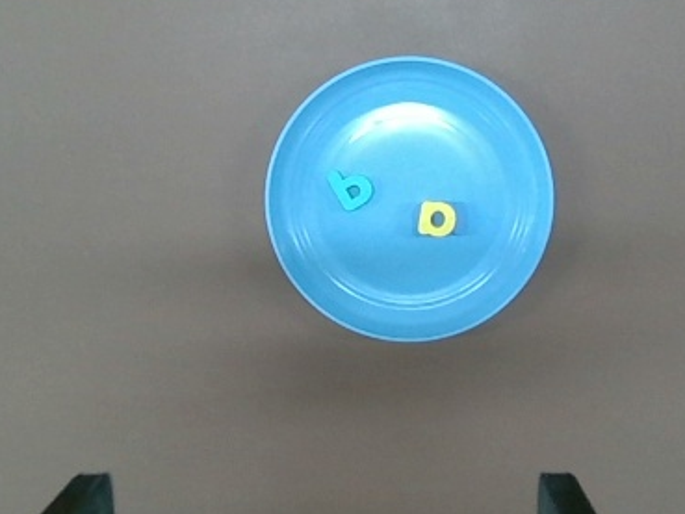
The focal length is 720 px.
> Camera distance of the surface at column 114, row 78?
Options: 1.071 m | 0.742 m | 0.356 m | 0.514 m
0.514 m
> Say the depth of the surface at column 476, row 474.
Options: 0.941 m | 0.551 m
0.551 m
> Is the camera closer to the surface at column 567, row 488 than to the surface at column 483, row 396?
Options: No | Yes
Yes
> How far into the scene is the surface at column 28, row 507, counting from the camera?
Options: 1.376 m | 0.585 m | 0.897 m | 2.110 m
0.585 m
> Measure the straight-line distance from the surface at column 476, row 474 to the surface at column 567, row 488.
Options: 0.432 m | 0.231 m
0.432 m
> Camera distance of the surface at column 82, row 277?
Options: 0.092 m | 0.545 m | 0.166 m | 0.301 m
0.545 m
